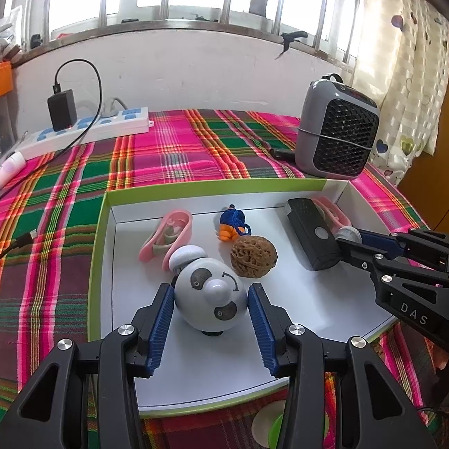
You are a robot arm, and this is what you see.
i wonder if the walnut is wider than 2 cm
yep
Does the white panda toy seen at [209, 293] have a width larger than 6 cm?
nope
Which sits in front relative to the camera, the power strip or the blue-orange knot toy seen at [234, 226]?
the blue-orange knot toy
